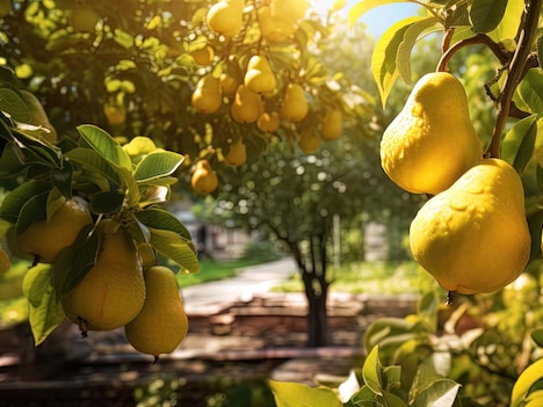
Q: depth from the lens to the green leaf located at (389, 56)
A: 66.9 centimeters
